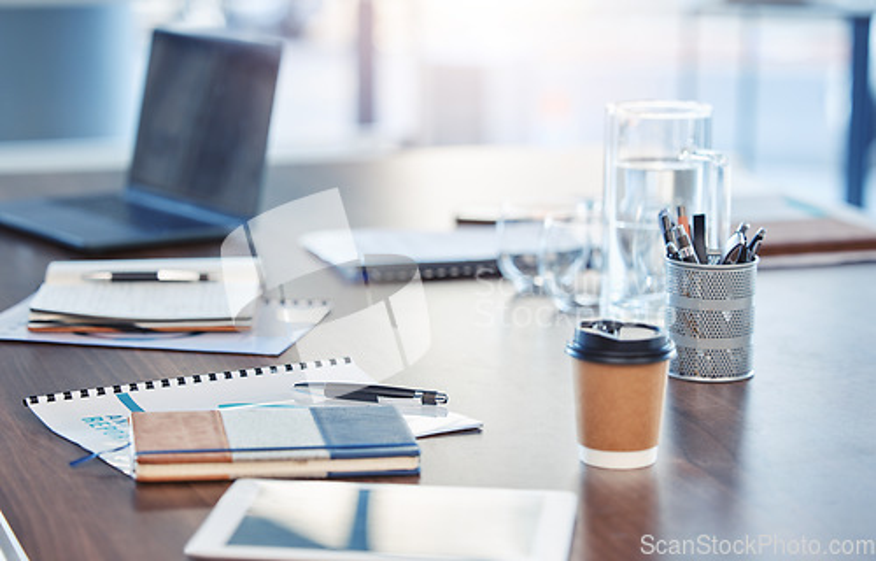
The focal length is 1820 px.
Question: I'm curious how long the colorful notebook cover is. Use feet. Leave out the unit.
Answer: 0.7

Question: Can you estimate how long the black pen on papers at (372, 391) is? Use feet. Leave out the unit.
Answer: 0.4

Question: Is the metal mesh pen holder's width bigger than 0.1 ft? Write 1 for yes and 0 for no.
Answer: 1

